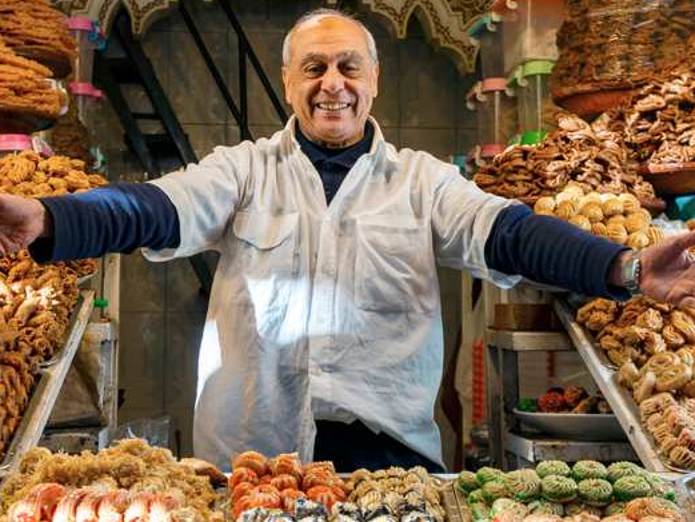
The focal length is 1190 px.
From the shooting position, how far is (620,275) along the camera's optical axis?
2.60 metres

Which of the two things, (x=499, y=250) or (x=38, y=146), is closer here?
(x=499, y=250)

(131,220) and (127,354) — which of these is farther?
(127,354)

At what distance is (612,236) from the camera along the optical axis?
12.3 ft

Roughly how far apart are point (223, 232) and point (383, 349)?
0.52 m

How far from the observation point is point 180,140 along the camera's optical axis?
952 centimetres

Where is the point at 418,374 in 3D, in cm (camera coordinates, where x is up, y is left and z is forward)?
(-28, -17, 296)

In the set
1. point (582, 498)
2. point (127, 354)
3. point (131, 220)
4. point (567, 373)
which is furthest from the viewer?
point (127, 354)

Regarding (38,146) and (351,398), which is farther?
(38,146)

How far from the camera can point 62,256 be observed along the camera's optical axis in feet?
8.57

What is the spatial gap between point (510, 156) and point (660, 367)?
199 centimetres

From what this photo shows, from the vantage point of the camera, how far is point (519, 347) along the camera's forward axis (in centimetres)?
368

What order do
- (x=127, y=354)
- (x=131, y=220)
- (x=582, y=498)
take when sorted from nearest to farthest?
(x=582, y=498)
(x=131, y=220)
(x=127, y=354)

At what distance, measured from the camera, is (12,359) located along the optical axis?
273 centimetres

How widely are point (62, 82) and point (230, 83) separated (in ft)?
11.5

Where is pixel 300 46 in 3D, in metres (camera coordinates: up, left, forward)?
(0.57, 0.12, 3.11)

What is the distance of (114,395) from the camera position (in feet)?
13.2

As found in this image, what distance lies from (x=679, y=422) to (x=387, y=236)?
854 mm

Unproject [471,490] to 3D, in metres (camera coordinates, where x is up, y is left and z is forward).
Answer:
(-0.44, -0.24, 2.28)

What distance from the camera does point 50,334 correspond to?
3126mm

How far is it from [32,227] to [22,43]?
330 cm

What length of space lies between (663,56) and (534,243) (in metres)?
2.67

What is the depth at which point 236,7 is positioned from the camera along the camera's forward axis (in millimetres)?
10122
